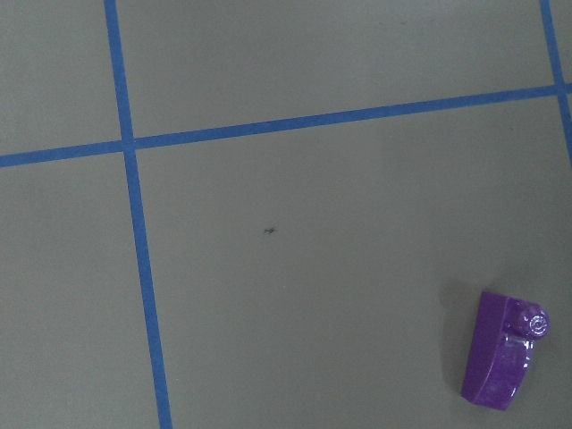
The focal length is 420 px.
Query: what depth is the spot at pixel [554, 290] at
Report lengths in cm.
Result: Around 37.8 centimetres
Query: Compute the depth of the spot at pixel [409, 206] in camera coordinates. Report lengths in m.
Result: Around 0.371 metres
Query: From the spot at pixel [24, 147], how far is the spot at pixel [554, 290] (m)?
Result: Around 0.481 metres
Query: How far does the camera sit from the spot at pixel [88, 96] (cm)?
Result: Around 35.4 centimetres
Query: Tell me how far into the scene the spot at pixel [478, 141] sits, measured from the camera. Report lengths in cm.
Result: Around 38.0 centimetres
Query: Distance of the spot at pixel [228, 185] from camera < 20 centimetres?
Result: No
